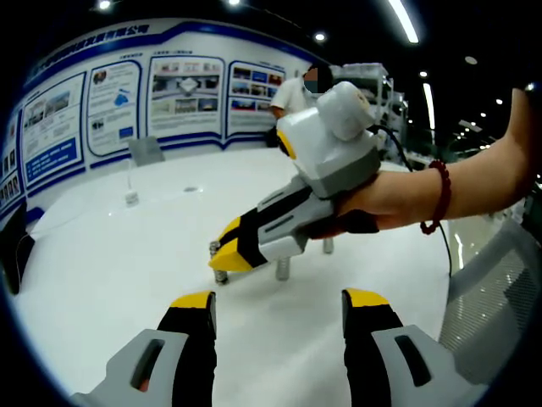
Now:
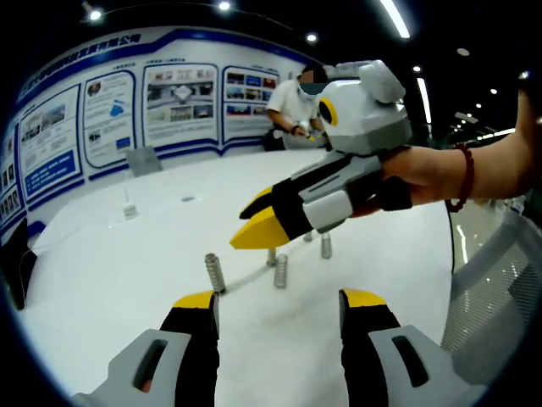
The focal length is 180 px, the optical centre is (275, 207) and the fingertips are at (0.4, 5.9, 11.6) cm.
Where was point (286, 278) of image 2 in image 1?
[287, 271]
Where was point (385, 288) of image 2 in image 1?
[385, 286]
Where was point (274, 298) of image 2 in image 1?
[275, 290]
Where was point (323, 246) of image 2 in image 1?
[324, 241]
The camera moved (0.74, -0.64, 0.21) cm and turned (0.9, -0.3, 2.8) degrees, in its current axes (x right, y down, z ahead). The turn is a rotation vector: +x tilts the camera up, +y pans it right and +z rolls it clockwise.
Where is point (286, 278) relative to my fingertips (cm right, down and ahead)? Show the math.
Same point in image 1: (287, 271)
Lens distortion: small
Without the rotation = (287, 271) rotated by (-0.9, 0.3, -2.8) degrees = (291, 274)
Parallax in x = 291 - 286 = 5 px, too small to triangulate
Depth ≈ 22.0 cm
Right of the camera ≈ 1.5 cm
Down from the camera ≈ 9.2 cm
Offset = (right, down, depth) - fingertips = (1.5, 9.2, 22.0) - (0.4, 5.9, 11.6) = (1.1, 3.3, 10.4) cm
Between the fingers? no
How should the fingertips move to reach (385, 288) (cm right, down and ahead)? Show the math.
Same point in image 1: (385, 286)
Lens distortion: too large to triangulate
Depth ≈ 18.8 cm
Right of the camera ≈ 14.7 cm
Down from the camera ≈ 10.8 cm
Offset = (right, down, depth) - fingertips = (14.7, 10.8, 18.8) - (0.4, 5.9, 11.6) = (14.3, 4.9, 7.2) cm
Between the fingers? no
